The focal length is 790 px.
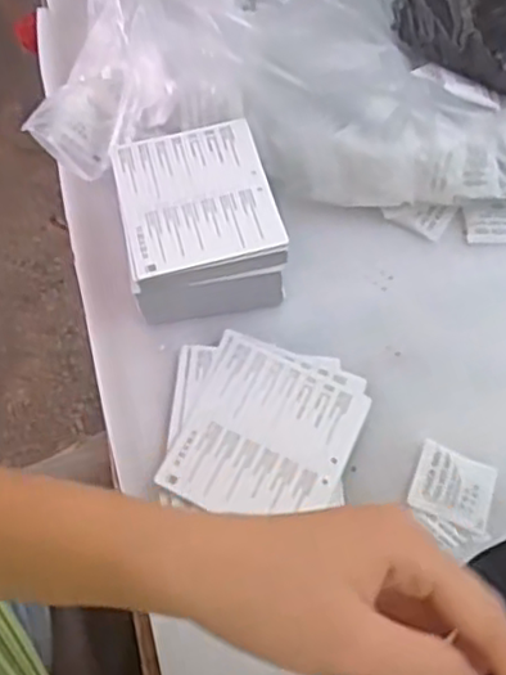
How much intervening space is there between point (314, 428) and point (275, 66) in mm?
224

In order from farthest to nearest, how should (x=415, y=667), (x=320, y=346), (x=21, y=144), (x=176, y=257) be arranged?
(x=21, y=144), (x=320, y=346), (x=176, y=257), (x=415, y=667)

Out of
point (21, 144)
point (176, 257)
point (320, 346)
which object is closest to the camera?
point (176, 257)

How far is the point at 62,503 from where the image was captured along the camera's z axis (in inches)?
12.29

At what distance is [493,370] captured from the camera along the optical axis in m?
0.496

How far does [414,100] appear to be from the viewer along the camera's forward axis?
511mm

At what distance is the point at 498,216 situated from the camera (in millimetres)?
534

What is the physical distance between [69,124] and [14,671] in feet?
1.091

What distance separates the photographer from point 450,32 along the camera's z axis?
0.555 metres

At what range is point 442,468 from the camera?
0.462 metres

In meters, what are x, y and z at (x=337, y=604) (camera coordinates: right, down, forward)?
(0.027, 0.085, 0.271)

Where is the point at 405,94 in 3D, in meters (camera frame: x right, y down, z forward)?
(0.100, -0.160, 0.510)

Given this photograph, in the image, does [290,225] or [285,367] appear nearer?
[285,367]

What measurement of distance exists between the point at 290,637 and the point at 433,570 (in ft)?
0.188

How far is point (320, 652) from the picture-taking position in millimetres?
274

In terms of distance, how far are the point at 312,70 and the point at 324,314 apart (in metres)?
0.156

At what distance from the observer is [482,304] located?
0.515 meters

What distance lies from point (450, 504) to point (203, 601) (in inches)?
8.24

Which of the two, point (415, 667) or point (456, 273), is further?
point (456, 273)

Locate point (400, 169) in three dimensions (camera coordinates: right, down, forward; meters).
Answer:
(0.097, -0.111, 0.518)

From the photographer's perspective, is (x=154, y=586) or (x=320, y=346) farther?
(x=320, y=346)

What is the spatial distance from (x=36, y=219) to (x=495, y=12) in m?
1.120

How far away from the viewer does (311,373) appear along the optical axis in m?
0.479
